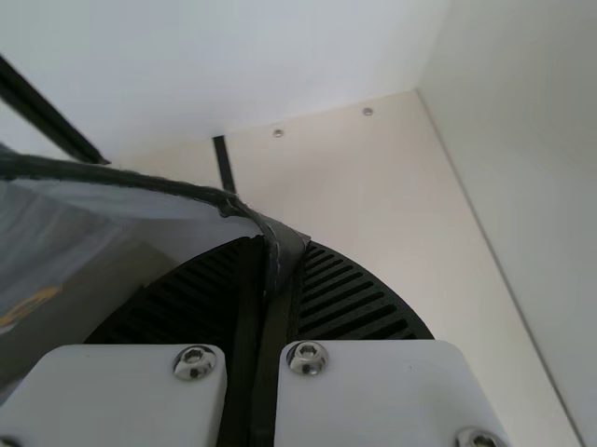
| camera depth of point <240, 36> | 406 mm |
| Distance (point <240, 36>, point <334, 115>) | 197 mm |
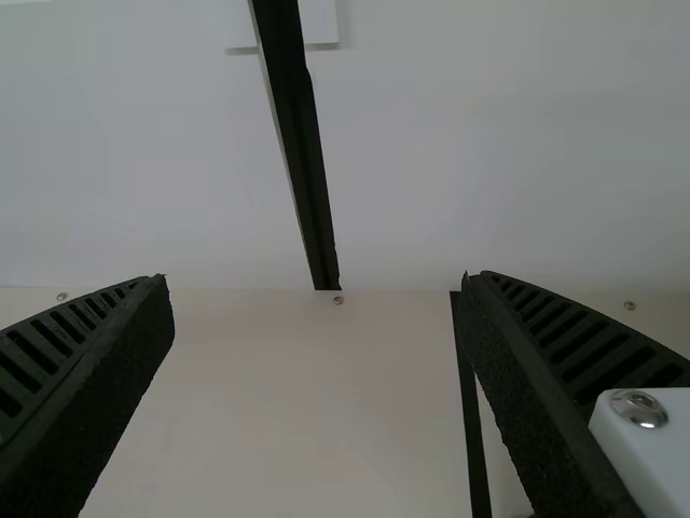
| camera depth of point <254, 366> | 556 mm |
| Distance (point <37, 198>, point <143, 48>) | 285 mm |
